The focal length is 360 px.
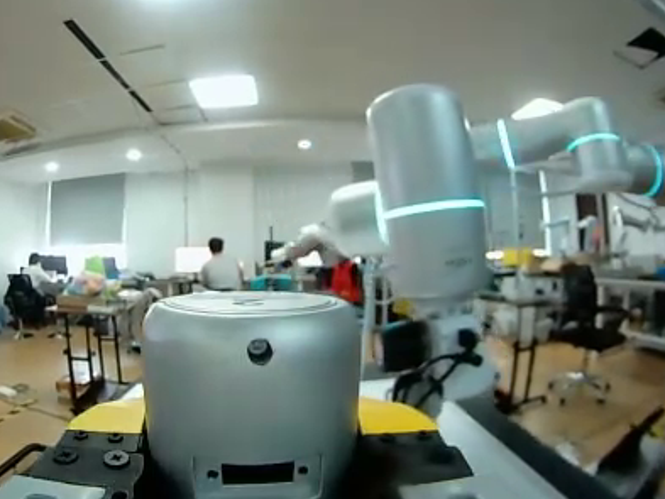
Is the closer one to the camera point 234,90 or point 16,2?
point 16,2

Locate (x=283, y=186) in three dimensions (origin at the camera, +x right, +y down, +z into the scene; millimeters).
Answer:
(-702, -913, 5140)

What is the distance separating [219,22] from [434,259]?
2.501 meters

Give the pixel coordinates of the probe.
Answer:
[251,479]

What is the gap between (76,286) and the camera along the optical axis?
1.842 m

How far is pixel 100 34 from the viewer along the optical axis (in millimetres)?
1789

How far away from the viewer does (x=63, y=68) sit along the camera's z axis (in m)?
2.009

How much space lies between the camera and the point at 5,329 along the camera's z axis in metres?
3.498

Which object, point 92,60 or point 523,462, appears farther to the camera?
point 92,60

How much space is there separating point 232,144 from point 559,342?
4.666m

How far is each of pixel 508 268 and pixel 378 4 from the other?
3.935m

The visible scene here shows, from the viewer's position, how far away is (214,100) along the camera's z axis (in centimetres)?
321.7

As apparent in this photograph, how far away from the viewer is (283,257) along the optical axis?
1.810 meters

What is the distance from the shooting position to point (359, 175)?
5411 mm

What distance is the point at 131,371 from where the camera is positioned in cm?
266.8

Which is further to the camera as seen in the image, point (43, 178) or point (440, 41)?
point (43, 178)

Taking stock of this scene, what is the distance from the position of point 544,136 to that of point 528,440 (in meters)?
0.569

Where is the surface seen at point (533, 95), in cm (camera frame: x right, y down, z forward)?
(237.4, -167.7, 333.8)
